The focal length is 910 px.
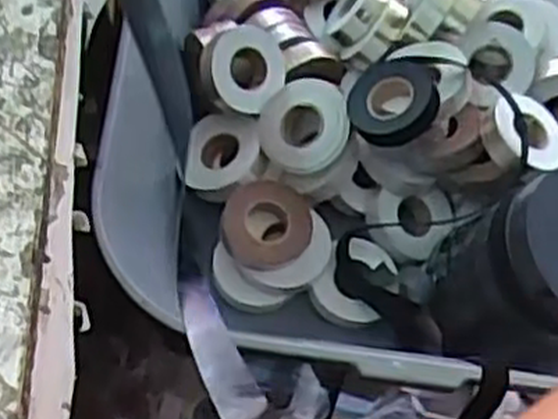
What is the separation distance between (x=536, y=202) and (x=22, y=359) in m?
0.467

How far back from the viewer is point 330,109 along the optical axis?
869 millimetres

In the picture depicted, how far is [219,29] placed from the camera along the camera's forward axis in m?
0.904

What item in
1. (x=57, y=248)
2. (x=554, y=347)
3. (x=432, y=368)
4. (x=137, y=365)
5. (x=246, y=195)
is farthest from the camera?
(x=137, y=365)

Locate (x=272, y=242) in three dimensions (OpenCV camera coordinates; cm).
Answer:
(-0.6, 3.1, 84.1)

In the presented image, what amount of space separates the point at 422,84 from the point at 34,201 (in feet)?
1.559

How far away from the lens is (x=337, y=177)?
0.881m

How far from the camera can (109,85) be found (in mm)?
804

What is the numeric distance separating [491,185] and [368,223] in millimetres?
127

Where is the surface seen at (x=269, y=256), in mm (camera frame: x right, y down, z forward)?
(-9, 44, 838)

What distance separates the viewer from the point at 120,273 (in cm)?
67.5

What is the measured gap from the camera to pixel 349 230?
0.891 meters

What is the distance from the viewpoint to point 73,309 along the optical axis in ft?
1.650

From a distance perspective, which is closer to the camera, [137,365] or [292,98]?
[292,98]

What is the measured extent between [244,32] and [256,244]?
21.1cm

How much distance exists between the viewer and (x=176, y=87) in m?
0.622

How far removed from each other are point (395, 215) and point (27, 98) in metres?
0.512

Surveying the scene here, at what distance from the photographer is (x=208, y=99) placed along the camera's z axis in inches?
34.60

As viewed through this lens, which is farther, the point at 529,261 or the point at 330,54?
the point at 330,54

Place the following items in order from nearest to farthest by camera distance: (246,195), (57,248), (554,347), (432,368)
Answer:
(57,248), (432,368), (554,347), (246,195)

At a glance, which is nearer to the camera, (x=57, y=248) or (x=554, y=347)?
(x=57, y=248)

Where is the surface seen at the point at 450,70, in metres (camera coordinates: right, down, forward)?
(0.155, -0.126, 0.828)

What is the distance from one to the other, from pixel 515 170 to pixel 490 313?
0.137 m
